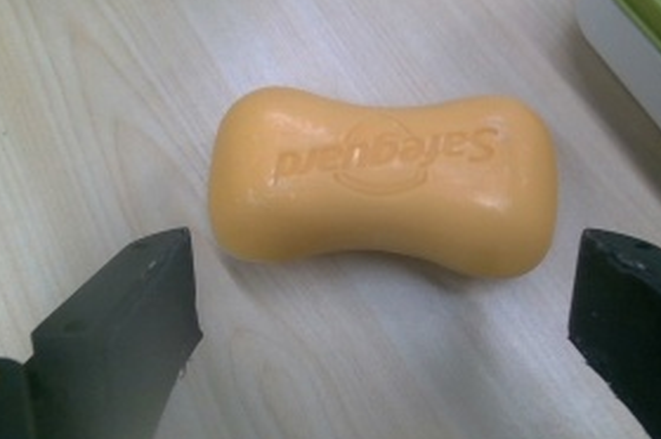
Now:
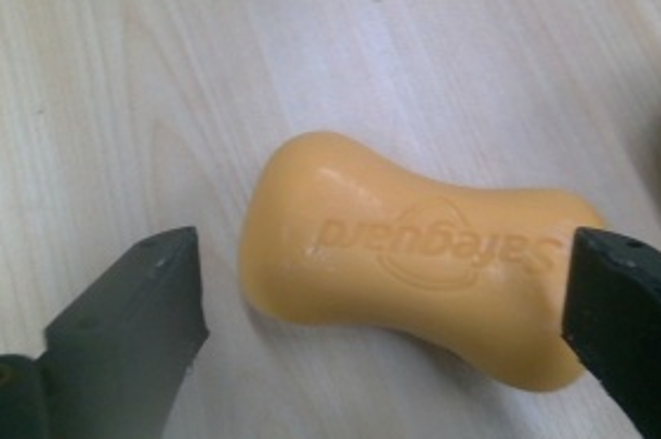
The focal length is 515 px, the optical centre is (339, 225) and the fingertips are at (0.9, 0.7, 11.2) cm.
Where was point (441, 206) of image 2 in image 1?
[382, 121]
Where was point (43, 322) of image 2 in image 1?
[32, 326]
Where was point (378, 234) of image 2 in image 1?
[330, 156]
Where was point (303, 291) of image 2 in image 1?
[272, 223]
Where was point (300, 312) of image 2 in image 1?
[274, 247]
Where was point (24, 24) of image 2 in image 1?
out of view
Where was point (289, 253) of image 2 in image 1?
[252, 189]
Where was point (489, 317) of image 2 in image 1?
[446, 208]
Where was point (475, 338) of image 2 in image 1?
[437, 233]
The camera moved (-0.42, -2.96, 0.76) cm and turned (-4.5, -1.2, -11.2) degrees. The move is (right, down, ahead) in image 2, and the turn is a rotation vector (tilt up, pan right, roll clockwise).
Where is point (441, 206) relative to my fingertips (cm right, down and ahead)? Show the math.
Same point in image 1: (382, 121)
Lens distortion: small
With the camera's turn undone = (382, 121) rotated by (4.5, 1.2, 11.2) degrees = (418, 90)
Disparity in y = 90 - 206 = -116 px
Pixels from centre = 90 - 225 = -135 px
Depth = (focal length * move down - pixels from centre * move ahead) / disparity = (515 * (-2.96) - (-135) * 0.76) / (-116) = (-1524.4 - (-102.6)) / (-116) = -1421.8 / (-116) = 12.3 cm
Right of the camera = (x - centre x) * depth / focal length = (441 - 339) * 12.3 / 515 = 2.4 cm
Down from the camera = (y - centre y) * depth / focal length = (206 - 225) * 12.3 / 515 = -0.5 cm
Offset = (right, down, depth) - fingertips = (2.4, -0.5, 12.3) - (0.9, 0.7, 11.2) = (1.5, -1.2, 1.1) cm
Would the fingertips close on that exact spot? maybe
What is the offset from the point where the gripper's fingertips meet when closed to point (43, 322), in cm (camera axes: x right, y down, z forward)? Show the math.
Same point in image 1: (32, 326)
Lens distortion: small
With the camera's turn undone = (32, 326) rotated by (4.5, 1.2, 11.2) degrees = (39, 225)
Disparity in y = 225 - 322 = -97 px
Pixels from centre = 225 - 225 = 0 px
Depth = (focal length * move down - pixels from centre * move ahead) / disparity = (515 * (-2.96) - 0 * 0.76) / (-97) = (-1524.4 - 0) / (-97) = -1524.4 / (-97) = 15.7 cm
Right of the camera = (x - centre x) * depth / focal length = (43 - 339) * 15.7 / 515 = -9.0 cm
Down from the camera = (y - centre y) * depth / focal length = (322 - 225) * 15.7 / 515 = 3.0 cm
Offset = (right, down, depth) - fingertips = (-9.0, 3.0, 15.7) - (0.9, 0.7, 11.2) = (-9.9, 2.3, 4.5) cm
Would the fingertips close on that exact spot? no
